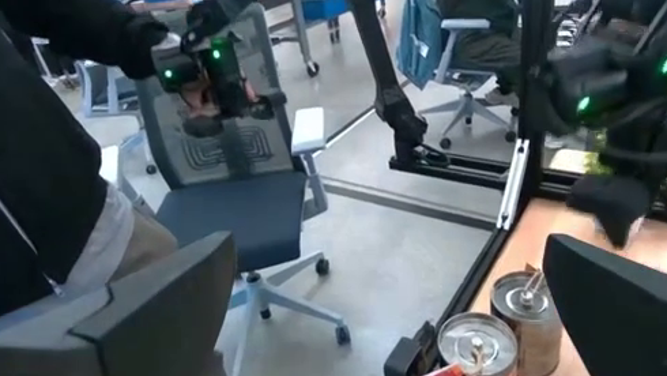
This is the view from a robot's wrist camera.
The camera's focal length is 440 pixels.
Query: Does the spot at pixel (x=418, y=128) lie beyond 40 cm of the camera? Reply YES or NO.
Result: YES
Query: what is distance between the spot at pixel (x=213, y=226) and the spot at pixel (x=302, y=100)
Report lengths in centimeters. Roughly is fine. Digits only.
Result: 255
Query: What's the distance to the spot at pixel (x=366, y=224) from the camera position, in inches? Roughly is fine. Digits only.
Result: 86
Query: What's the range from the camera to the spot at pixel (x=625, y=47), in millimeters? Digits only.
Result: 358
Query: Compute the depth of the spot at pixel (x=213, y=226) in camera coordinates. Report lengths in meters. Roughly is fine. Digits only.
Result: 1.38
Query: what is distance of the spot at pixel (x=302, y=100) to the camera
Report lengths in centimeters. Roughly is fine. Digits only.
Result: 378
